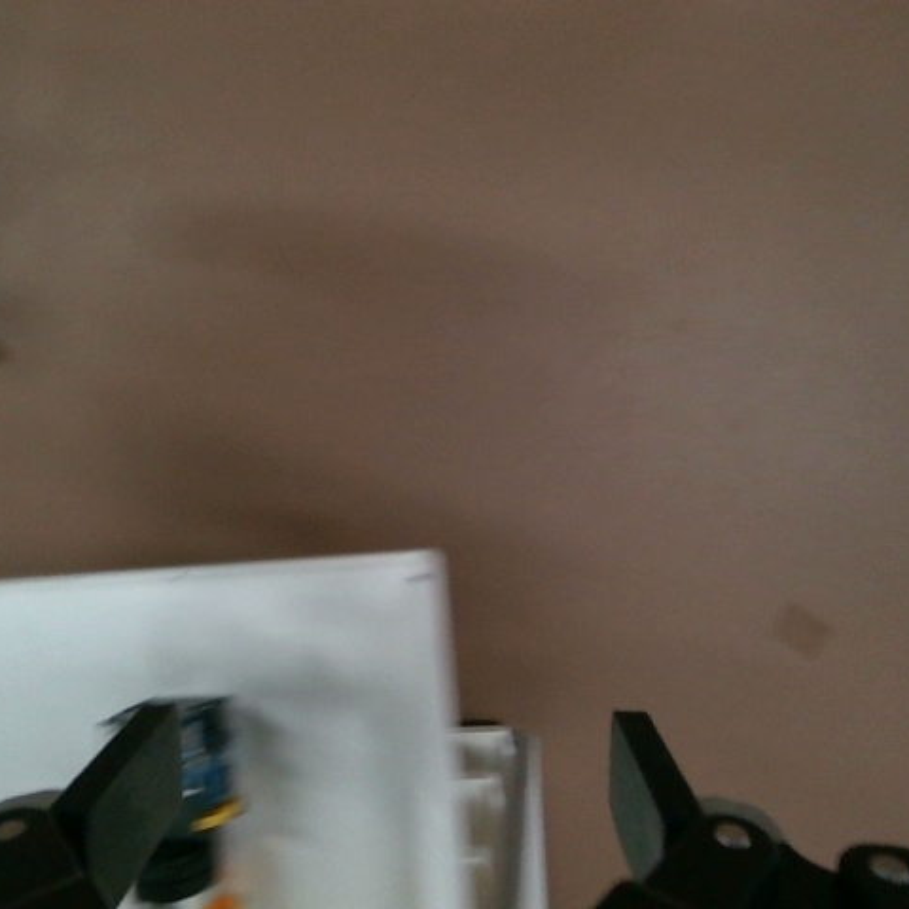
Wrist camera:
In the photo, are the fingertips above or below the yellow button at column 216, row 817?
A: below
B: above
B
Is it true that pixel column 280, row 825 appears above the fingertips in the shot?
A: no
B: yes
A
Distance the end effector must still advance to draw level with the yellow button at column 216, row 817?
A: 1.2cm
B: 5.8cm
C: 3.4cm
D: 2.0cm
B
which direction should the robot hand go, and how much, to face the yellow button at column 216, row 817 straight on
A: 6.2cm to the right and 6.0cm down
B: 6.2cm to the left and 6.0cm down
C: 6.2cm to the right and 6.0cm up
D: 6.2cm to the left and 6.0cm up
B
